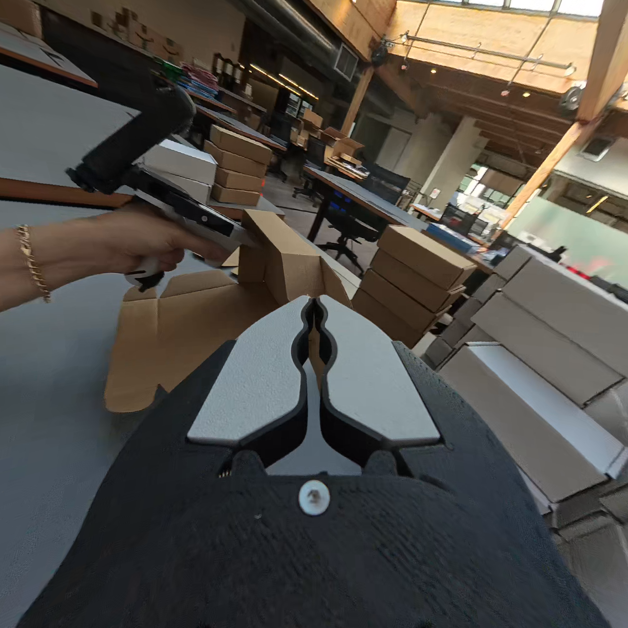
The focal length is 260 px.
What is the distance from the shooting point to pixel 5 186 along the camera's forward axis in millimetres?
451

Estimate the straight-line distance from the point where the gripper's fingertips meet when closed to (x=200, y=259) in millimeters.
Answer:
467

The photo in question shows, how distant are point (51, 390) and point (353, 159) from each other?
564.0 cm

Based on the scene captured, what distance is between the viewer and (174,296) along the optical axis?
337 mm

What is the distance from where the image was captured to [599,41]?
9.237 feet

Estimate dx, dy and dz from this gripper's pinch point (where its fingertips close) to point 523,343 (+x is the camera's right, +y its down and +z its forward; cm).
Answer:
(27.2, 4.7, 19.8)

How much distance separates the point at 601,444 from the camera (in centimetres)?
25.2

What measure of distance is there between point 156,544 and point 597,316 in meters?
0.413

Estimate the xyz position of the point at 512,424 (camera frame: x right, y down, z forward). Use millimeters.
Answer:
(201, 113, 268)

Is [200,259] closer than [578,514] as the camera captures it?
No

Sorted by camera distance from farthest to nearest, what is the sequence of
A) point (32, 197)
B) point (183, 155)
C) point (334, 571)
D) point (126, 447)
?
1. point (183, 155)
2. point (32, 197)
3. point (126, 447)
4. point (334, 571)

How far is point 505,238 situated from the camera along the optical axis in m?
2.077

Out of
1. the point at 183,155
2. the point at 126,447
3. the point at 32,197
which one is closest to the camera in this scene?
the point at 126,447

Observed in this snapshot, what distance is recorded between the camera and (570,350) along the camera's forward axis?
0.308 m

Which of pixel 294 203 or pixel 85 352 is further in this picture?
pixel 294 203

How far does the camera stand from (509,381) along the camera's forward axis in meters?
0.283

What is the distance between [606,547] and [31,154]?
3.537ft

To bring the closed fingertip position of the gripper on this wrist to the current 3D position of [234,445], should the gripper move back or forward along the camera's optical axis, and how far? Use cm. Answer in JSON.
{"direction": "back", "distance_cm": 8.2}

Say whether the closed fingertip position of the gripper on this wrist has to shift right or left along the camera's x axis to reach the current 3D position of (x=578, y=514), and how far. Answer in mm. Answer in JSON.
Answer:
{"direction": "right", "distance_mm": 279}

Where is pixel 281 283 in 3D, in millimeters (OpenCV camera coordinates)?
(-40, -37, 317)

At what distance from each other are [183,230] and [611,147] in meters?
7.765

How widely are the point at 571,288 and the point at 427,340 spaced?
0.376 m

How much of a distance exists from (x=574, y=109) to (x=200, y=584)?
6.872 meters

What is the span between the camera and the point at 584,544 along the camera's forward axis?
0.266m

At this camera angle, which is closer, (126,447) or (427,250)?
(126,447)

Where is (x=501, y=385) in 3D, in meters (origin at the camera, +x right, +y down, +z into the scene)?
(0.197, 0.076, 0.278)

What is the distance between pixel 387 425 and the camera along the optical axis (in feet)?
0.219
